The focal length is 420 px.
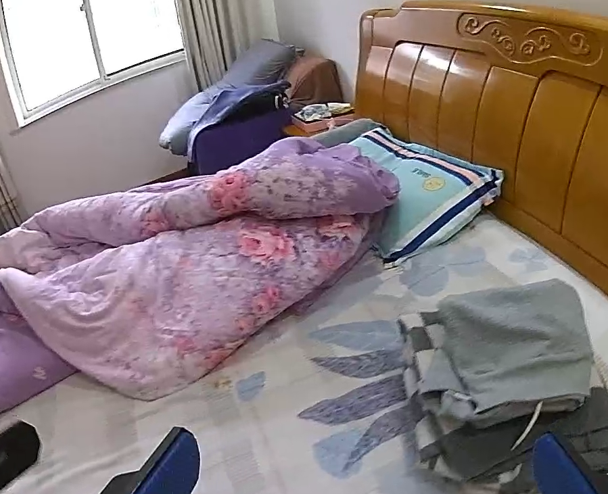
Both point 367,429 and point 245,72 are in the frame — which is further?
point 245,72

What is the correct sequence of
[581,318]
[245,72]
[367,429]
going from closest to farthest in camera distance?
[581,318], [367,429], [245,72]

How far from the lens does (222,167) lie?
2.169m

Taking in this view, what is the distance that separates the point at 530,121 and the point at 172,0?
2881 millimetres

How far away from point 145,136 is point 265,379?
2.743 m

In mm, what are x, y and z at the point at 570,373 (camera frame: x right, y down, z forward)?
(373, 168, 480)

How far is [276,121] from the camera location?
2196 mm

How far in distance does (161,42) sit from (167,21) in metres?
0.167

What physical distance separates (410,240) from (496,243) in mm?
228

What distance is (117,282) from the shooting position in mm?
938

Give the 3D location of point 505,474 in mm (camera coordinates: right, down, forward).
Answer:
(277, 311, 468)

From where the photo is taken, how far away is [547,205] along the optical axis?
90.0 centimetres

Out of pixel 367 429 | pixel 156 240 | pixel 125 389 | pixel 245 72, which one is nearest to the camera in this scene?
pixel 367 429

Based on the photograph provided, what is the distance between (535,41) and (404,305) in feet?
2.426

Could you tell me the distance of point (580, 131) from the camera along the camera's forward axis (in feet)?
2.491

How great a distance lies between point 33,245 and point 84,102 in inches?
74.68

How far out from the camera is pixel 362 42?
65.59 inches

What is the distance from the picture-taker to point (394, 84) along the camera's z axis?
1465mm

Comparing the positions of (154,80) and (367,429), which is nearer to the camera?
(367,429)

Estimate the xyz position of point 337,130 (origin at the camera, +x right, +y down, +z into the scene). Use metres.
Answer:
(0.124, -0.471, 1.629)

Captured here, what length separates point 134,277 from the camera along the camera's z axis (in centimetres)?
93.9

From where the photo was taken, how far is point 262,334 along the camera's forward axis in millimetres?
908

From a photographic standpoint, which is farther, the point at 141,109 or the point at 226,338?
the point at 141,109
